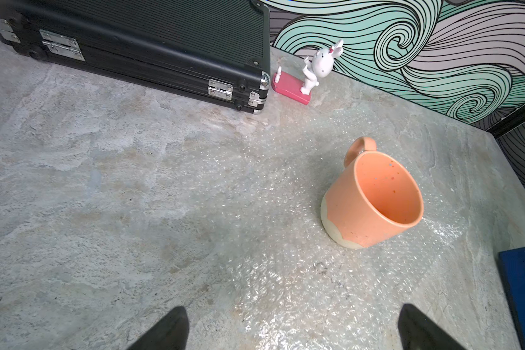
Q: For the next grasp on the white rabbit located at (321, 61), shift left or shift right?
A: right
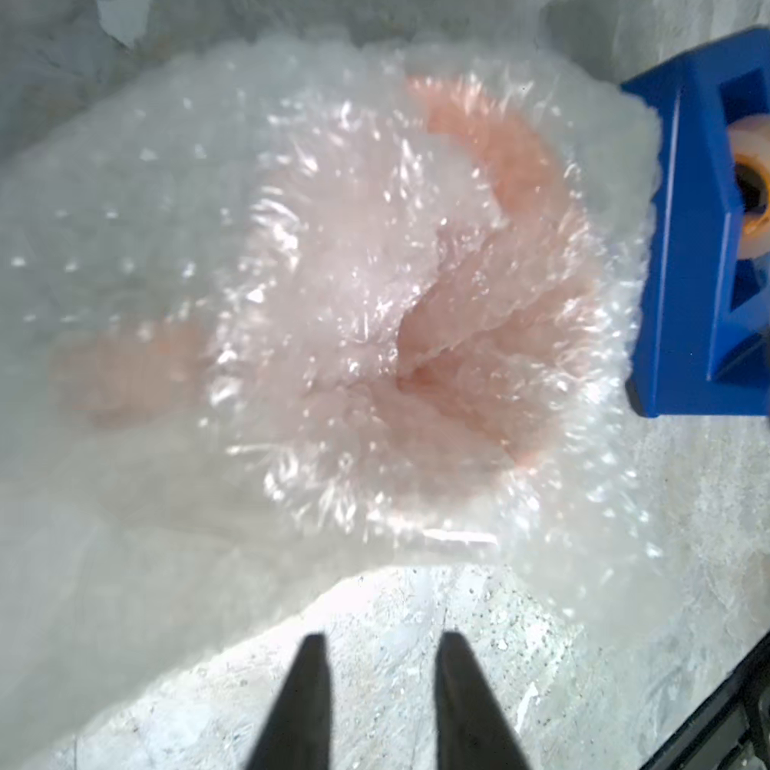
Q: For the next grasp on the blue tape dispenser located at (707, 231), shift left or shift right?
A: right
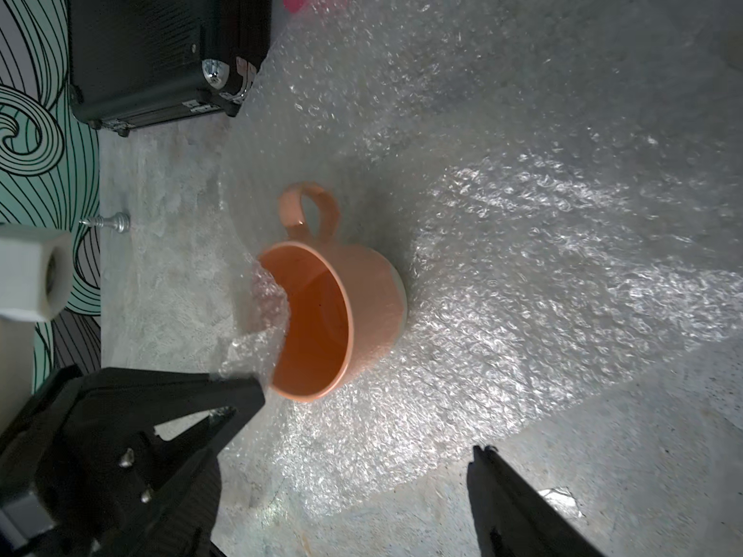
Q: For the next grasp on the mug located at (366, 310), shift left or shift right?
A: right
